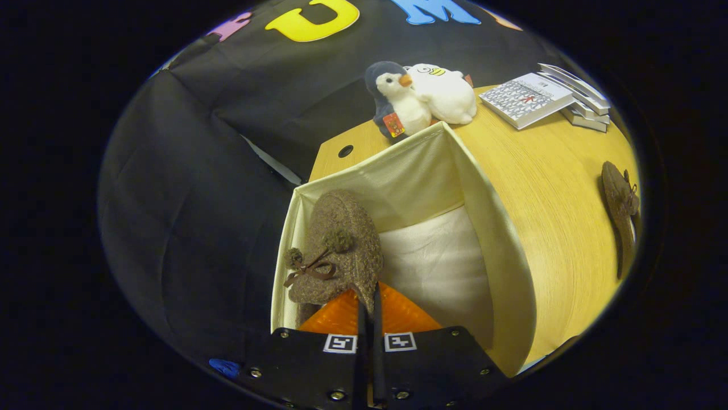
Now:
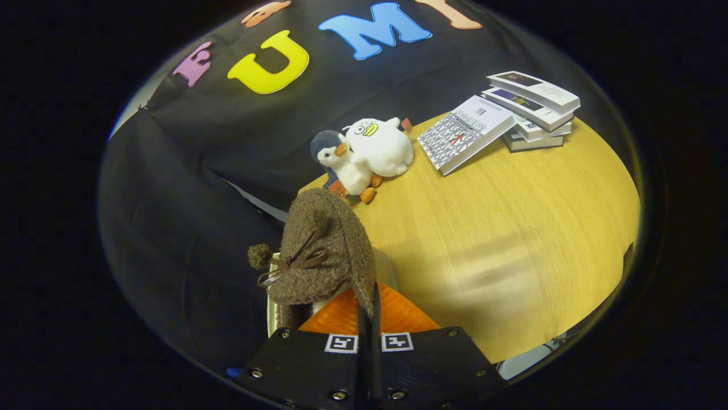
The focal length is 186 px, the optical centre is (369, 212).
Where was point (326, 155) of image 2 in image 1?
[388, 80]
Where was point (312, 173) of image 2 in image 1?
[344, 125]
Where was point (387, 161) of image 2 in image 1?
[455, 104]
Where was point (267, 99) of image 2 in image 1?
[304, 47]
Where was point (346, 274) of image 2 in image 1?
moved
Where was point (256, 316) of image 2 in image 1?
[249, 296]
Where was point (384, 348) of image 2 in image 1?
on the gripper
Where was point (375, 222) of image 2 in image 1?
hidden
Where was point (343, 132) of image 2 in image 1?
[401, 71]
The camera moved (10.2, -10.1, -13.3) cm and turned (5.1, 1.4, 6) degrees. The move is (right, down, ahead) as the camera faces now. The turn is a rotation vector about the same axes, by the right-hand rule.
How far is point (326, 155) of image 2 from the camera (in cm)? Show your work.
In image 1: (388, 80)
Lens distortion: too large to triangulate
Depth by eye ≈ 41.7 cm
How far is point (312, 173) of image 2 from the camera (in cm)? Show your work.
In image 1: (344, 125)
Lens distortion: too large to triangulate
Depth by eye ≈ 84.5 cm
